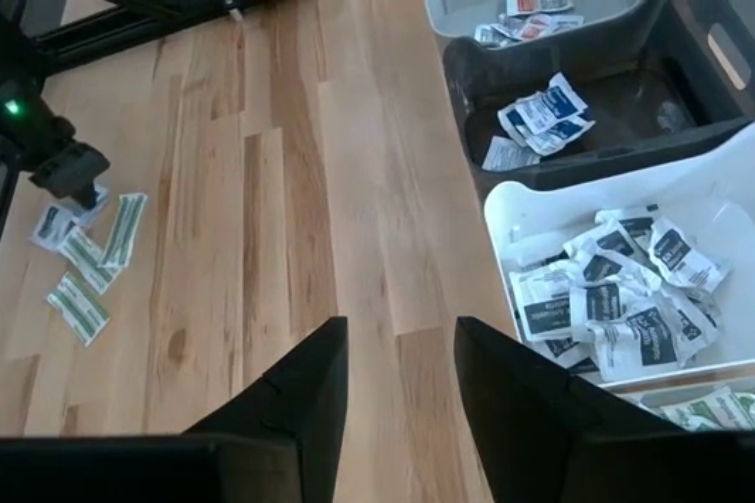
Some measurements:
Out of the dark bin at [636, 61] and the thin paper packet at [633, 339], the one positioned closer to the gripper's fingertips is the thin paper packet.
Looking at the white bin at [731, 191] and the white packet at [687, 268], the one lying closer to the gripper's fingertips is the white packet.
